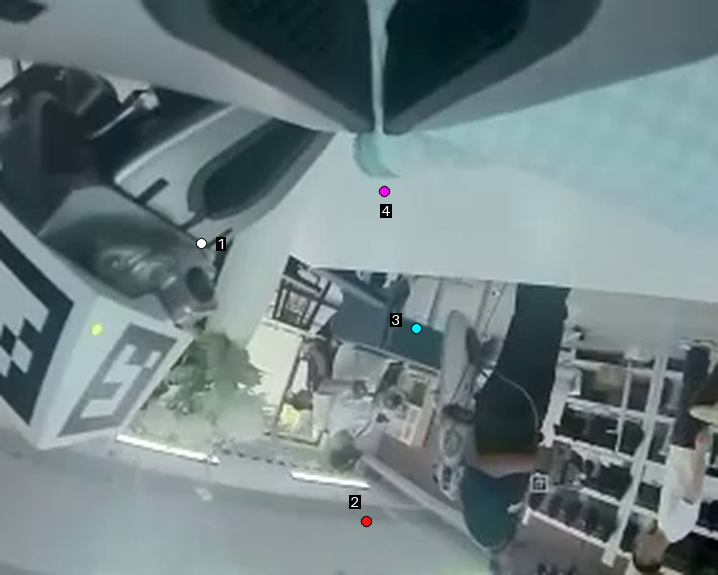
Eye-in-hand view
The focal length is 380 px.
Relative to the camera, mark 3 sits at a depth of 2.13 meters.
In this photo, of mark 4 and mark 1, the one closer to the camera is mark 1.
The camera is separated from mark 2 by 4.39 meters.
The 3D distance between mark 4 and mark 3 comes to 1.84 meters.
